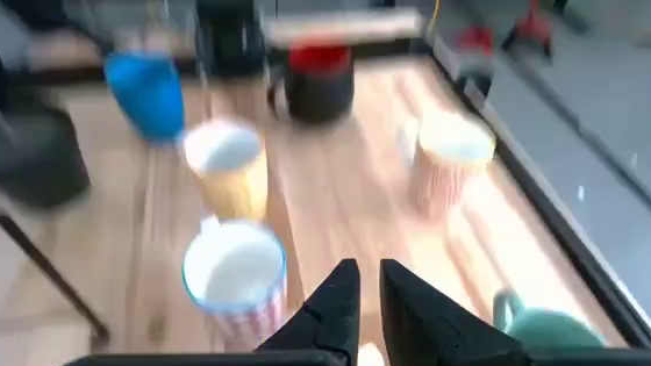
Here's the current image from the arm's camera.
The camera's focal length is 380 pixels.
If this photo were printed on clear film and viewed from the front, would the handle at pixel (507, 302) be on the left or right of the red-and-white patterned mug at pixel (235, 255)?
right

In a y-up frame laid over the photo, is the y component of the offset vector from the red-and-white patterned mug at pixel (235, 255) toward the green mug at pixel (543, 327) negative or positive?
negative

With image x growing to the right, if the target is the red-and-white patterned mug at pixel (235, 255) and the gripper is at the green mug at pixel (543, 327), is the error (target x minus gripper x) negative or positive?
negative

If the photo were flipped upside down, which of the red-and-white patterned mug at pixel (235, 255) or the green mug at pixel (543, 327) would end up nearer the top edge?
the green mug

